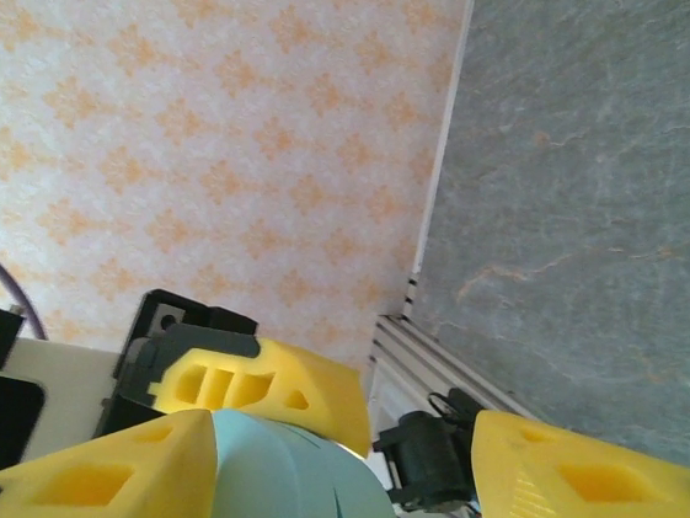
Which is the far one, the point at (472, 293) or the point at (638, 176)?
point at (472, 293)
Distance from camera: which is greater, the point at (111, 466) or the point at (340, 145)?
point at (340, 145)
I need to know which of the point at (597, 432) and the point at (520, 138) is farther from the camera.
point at (520, 138)
